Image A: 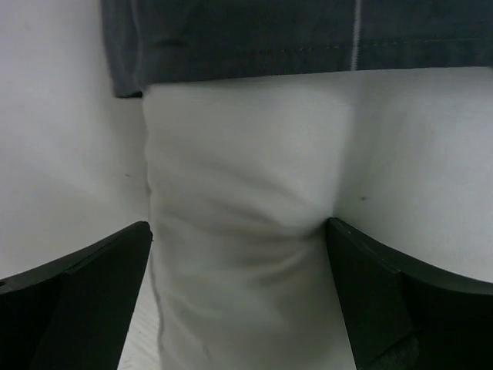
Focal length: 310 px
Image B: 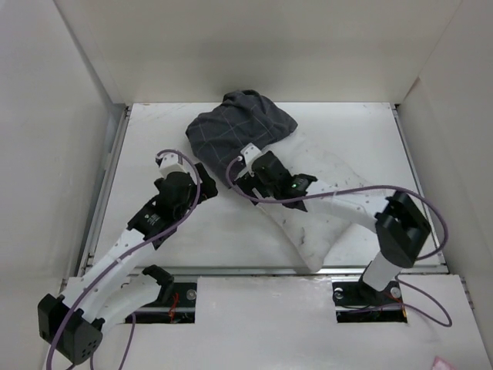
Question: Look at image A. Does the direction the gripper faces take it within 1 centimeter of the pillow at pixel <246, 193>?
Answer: nope

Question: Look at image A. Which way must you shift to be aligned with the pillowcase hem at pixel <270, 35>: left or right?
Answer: right

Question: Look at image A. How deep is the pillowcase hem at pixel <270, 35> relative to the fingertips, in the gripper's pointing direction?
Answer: 4.0 centimeters

